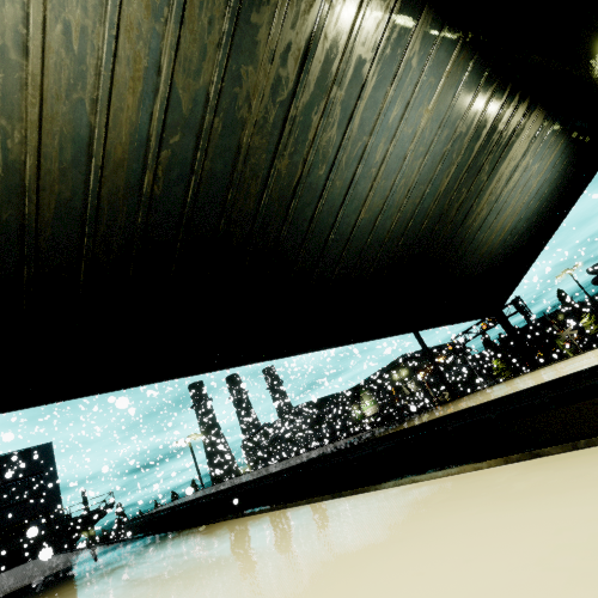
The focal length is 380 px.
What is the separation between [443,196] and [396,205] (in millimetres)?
1319

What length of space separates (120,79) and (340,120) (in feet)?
8.46

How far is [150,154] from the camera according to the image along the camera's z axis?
3705 millimetres

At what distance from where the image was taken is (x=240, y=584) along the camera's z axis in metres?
1.10

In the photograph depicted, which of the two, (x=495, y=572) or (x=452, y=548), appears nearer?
(x=495, y=572)

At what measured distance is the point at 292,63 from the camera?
159 inches

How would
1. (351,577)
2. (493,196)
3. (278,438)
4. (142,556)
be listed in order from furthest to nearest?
(278,438) > (493,196) > (142,556) > (351,577)

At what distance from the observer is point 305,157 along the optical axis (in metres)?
4.81

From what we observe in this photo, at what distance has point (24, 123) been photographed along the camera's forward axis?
303cm

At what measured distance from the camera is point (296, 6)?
3739 millimetres

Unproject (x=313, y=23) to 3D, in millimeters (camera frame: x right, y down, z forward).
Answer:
(154, -2802, 3931)

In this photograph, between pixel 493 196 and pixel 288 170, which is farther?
pixel 493 196

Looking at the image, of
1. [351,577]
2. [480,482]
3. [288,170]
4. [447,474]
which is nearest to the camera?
[351,577]

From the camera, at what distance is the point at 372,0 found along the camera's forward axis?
4168 millimetres

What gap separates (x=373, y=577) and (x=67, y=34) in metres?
3.80

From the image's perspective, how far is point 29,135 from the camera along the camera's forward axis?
3085mm

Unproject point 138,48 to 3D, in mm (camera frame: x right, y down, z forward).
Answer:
(-1322, -2063, 3187)

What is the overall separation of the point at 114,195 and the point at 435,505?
3.76m

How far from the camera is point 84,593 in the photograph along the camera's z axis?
6.49 feet

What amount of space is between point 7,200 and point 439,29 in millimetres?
5256

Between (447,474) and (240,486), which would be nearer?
(447,474)

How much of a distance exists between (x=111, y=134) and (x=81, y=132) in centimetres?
24

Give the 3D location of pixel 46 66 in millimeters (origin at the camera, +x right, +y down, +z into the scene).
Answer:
(-1902, -1752, 2915)
